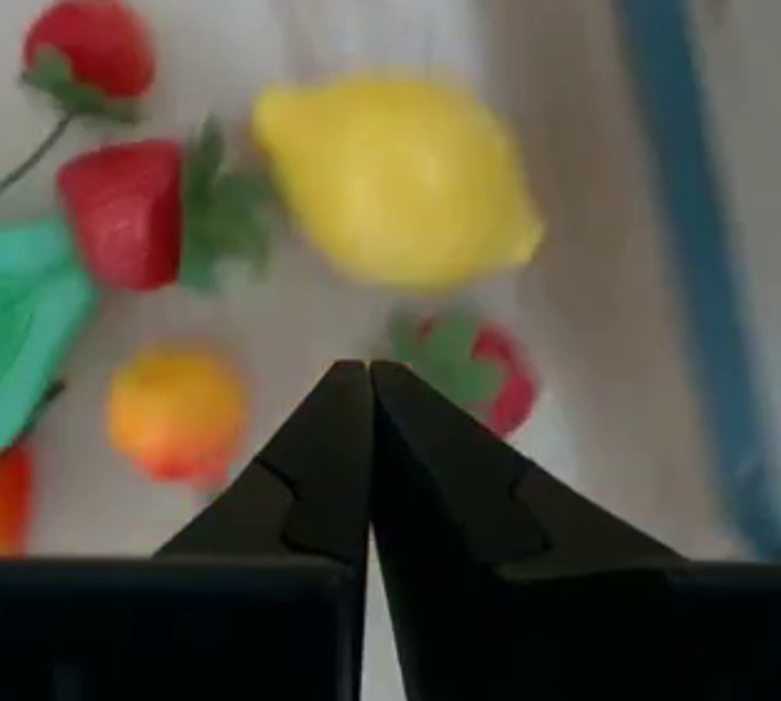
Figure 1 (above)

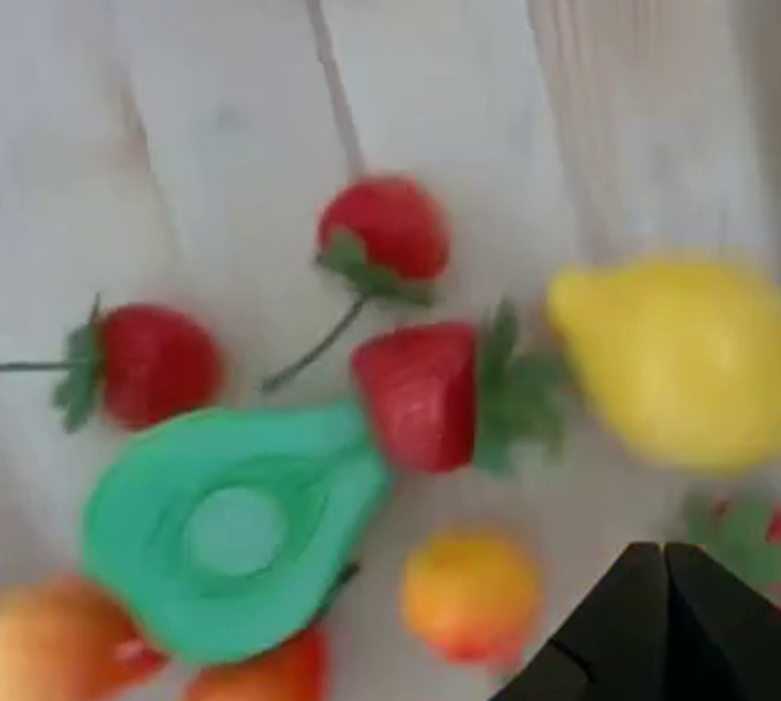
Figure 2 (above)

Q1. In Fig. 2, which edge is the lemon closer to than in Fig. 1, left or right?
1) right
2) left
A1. 1)

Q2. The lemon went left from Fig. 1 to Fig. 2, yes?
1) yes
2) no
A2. 2)

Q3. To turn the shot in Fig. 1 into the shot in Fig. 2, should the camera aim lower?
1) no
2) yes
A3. 1)

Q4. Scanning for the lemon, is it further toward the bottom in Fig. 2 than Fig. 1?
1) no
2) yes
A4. 2)

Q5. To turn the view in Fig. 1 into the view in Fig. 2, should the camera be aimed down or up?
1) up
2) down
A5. 1)

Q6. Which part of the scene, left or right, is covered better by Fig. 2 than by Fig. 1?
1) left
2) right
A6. 1)

